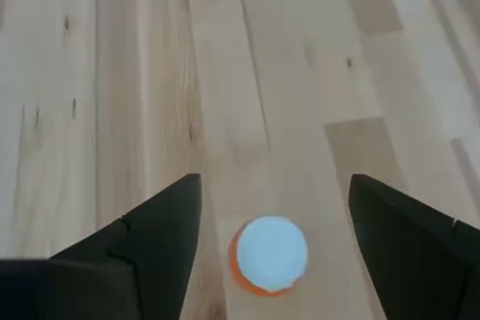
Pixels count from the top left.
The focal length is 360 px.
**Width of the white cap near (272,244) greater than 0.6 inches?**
Yes

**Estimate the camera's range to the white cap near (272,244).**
About 5 inches from the camera.

